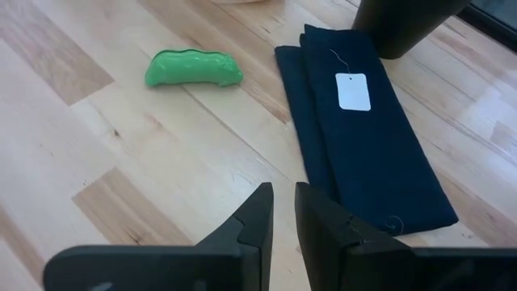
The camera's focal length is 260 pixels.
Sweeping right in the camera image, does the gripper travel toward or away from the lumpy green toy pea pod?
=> Away from
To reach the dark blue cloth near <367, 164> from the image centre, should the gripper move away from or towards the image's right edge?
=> Towards
